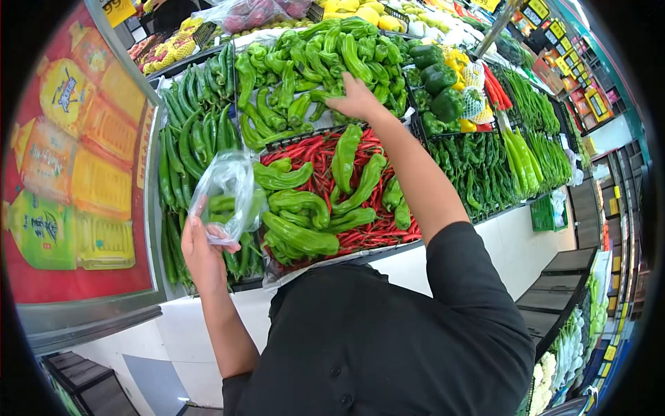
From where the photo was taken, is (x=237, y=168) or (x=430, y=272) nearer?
(x=430, y=272)

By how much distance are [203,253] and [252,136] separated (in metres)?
0.388

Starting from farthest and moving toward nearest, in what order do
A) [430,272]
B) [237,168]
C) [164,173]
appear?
[164,173] → [237,168] → [430,272]

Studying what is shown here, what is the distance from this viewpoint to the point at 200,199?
0.287 metres

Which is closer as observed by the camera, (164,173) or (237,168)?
(237,168)

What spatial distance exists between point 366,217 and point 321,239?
112mm

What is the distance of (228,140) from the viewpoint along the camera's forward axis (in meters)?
0.484

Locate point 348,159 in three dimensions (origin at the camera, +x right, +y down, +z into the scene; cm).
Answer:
(4.0, -11.7, 44.4)

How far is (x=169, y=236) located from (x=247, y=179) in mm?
315

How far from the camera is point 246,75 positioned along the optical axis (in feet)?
1.594

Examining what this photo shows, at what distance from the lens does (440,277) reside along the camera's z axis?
0.790 feet

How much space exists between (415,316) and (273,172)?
0.389 m

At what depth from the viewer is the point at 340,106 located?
1.277ft

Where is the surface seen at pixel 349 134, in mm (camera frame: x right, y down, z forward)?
(45, -179, 456)

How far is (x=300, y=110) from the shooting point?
1.709 feet

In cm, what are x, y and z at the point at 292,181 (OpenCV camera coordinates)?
(-8.3, -7.3, 46.9)

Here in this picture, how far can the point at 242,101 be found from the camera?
50.1 centimetres

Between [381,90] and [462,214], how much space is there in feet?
1.515

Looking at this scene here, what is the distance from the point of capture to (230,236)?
0.290 metres

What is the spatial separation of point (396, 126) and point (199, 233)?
0.356 metres

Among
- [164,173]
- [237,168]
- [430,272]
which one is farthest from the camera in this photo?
[164,173]

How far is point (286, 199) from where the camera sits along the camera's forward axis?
46.1 centimetres
